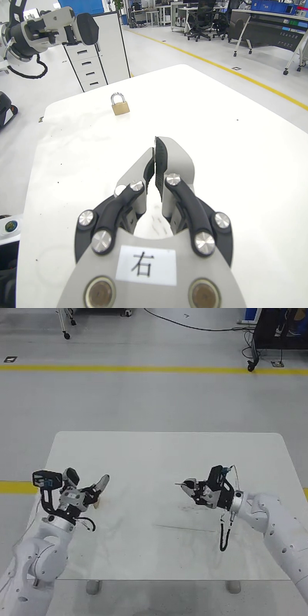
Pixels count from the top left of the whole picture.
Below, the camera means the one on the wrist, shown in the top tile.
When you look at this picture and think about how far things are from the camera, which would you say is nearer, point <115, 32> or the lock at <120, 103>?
The lock at <120, 103>.

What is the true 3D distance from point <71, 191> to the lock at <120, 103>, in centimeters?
25 cm.

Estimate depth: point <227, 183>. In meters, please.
0.23 m.

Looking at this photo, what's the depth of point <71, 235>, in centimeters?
21 cm.

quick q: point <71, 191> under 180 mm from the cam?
No.

